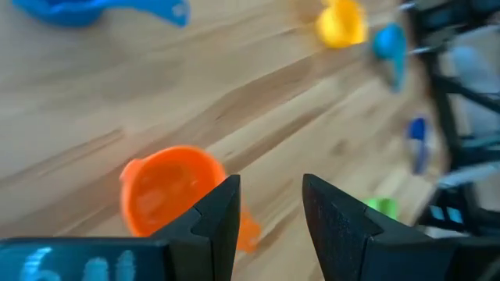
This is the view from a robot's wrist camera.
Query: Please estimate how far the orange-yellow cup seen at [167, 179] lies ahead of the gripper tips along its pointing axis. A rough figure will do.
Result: 5 inches
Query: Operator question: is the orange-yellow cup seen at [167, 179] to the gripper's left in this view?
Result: yes
